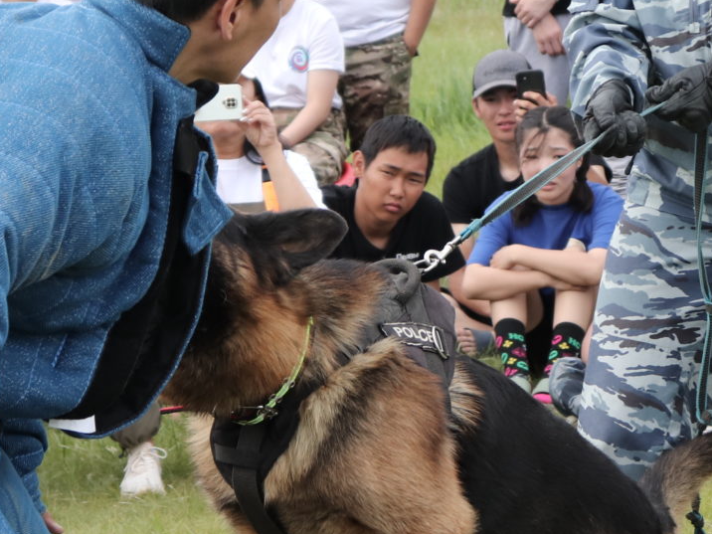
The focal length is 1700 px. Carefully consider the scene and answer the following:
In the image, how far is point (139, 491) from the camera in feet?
20.2

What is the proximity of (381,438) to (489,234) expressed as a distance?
13.5ft

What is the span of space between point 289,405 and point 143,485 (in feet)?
10.1

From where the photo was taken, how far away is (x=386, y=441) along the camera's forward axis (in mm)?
3263

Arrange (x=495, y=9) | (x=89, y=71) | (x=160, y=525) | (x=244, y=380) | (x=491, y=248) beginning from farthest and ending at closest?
1. (x=495, y=9)
2. (x=491, y=248)
3. (x=160, y=525)
4. (x=244, y=380)
5. (x=89, y=71)

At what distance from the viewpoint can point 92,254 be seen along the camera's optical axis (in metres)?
2.43

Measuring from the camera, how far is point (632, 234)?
150 inches

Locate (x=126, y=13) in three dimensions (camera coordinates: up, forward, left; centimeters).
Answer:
(36, 245, 32)

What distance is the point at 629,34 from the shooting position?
151 inches

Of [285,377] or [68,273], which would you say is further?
[285,377]

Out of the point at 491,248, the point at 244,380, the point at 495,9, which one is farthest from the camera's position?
the point at 495,9

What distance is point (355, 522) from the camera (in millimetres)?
3290

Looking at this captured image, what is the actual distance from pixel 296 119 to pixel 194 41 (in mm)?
5454

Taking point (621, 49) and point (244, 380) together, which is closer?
point (244, 380)

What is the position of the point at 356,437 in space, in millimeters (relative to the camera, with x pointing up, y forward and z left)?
(-319, 3237, -3)

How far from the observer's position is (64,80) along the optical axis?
2309 mm

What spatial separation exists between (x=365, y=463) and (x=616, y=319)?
2.78ft

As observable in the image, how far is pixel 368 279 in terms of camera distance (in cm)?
341

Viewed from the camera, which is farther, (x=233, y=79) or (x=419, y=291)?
(x=419, y=291)

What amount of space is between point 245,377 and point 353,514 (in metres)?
0.37

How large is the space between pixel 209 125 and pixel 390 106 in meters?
2.02

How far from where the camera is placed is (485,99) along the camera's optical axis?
7.66m

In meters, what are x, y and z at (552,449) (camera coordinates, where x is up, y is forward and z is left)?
(-0.38, 3.50, -0.40)
